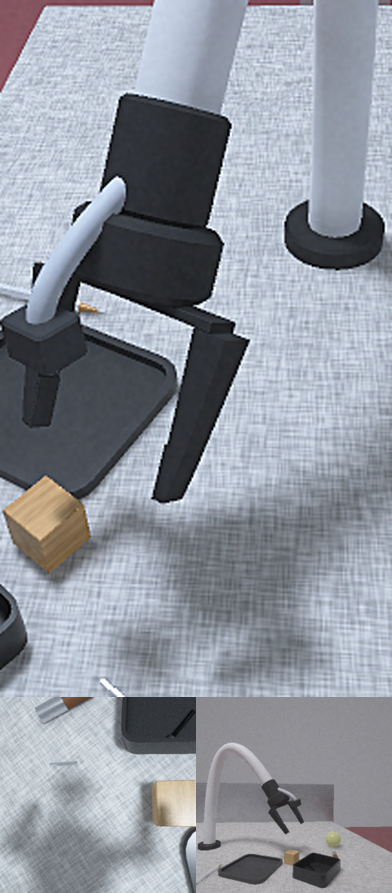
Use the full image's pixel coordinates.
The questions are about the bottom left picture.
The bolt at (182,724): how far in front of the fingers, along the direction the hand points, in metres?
approx. 0.12m
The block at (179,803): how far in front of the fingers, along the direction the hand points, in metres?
approx. 0.06m
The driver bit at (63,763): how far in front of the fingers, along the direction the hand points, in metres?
approx. 0.13m
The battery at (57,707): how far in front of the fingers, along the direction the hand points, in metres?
approx. 0.15m
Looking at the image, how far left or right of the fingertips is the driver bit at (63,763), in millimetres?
47mm to the left
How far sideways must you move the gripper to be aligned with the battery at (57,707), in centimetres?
5cm to the left
